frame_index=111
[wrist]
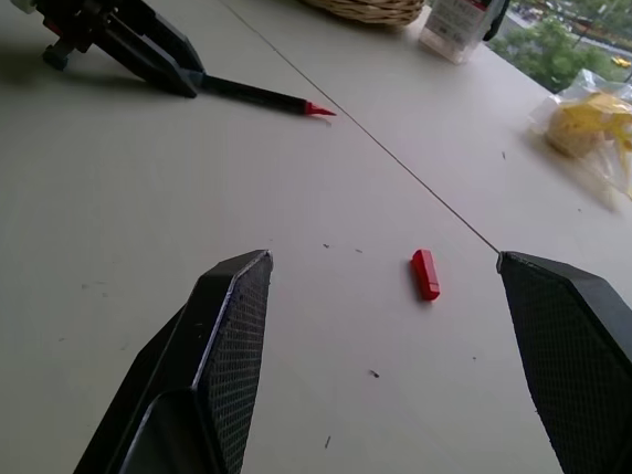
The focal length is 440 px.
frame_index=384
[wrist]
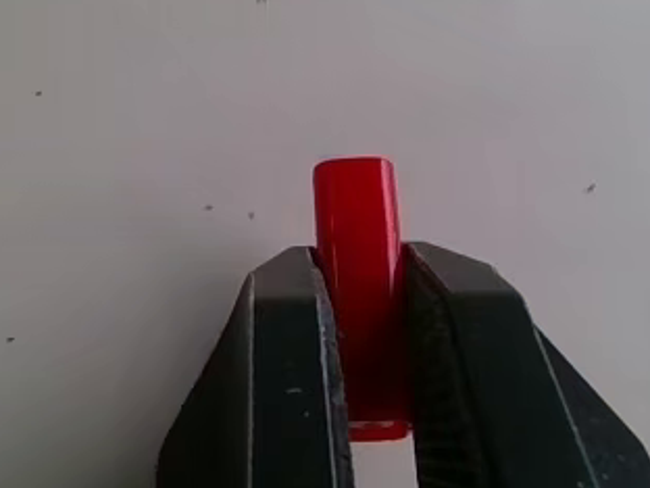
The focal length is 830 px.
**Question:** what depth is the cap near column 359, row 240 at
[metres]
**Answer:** 0.092

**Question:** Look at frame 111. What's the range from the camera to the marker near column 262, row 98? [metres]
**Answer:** 0.306

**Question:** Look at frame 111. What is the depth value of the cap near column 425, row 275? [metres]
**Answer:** 0.233

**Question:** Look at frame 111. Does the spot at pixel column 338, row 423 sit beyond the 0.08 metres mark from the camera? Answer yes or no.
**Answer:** Yes.

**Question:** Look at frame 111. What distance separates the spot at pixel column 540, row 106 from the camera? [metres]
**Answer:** 0.441

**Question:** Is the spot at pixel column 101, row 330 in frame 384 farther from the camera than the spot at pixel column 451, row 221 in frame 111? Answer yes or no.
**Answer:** No.

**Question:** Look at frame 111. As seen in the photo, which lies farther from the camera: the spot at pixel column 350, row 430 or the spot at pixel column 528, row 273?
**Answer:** spot at pixel column 350, row 430

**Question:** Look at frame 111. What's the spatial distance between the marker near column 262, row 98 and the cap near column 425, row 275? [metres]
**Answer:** 0.169

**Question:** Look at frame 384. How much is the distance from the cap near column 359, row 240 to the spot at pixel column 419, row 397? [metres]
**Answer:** 0.019

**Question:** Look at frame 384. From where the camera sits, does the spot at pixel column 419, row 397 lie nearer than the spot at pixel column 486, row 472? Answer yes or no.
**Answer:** No.

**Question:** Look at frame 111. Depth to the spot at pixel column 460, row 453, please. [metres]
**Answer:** 0.173

